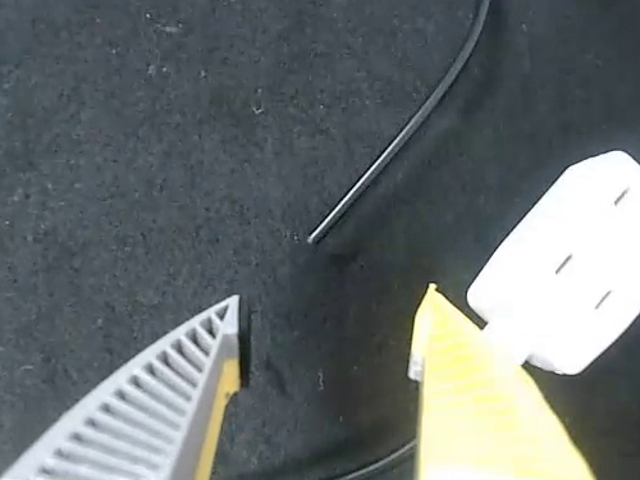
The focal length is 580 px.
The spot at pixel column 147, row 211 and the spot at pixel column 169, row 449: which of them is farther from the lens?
spot at pixel column 147, row 211
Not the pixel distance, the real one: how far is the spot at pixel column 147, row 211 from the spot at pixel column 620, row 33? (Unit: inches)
5.5
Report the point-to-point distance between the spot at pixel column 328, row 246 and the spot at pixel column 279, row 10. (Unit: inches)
2.8
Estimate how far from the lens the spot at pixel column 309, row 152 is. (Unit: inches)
6.3
